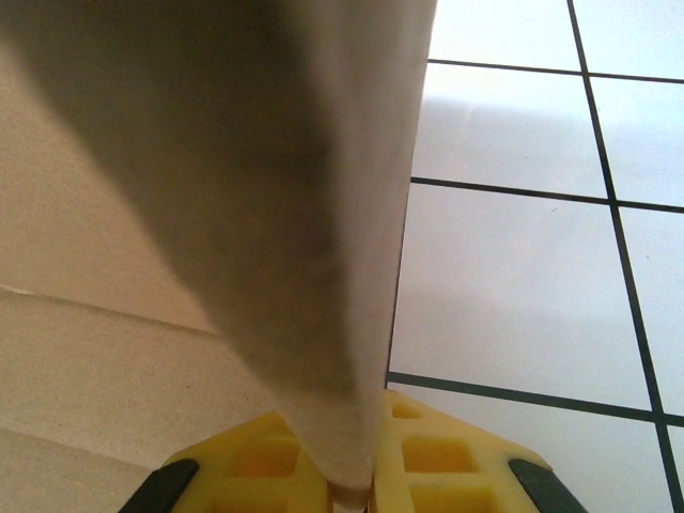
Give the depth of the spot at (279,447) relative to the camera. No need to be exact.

7 cm.

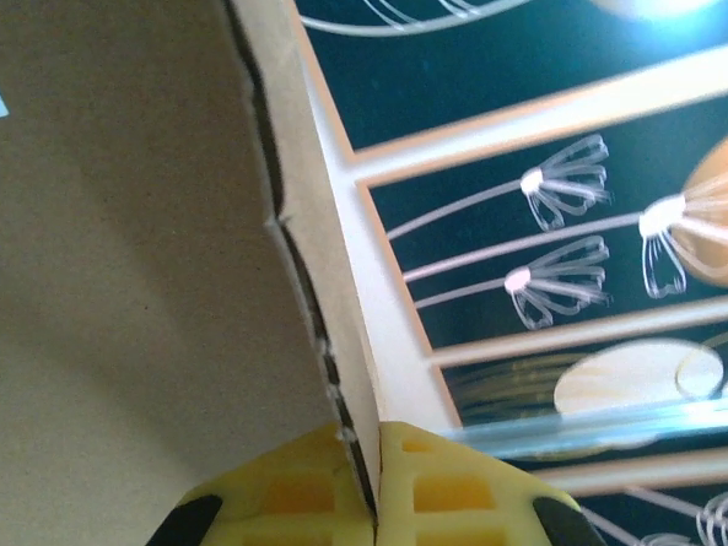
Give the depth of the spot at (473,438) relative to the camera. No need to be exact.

87 cm.

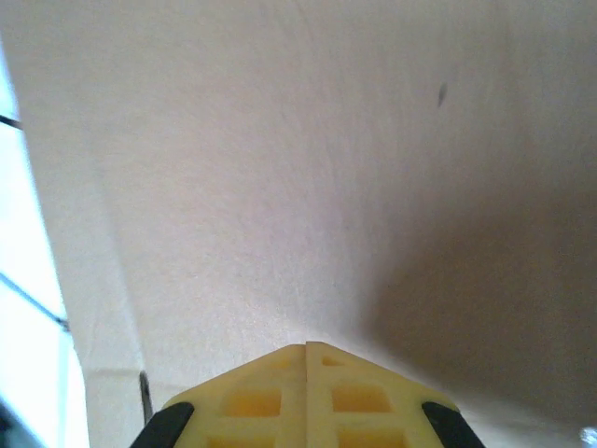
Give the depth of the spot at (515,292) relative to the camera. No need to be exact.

9 cm.

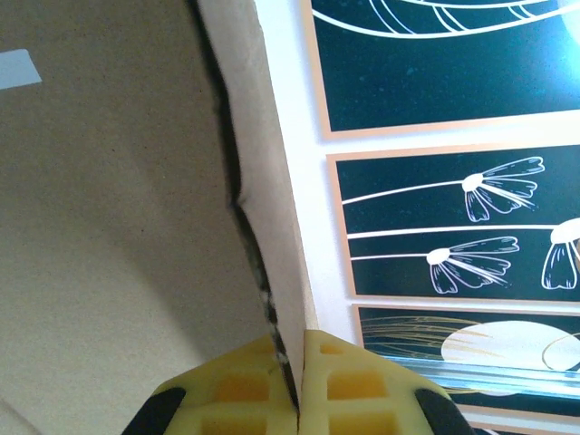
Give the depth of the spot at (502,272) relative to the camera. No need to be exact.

55 cm.

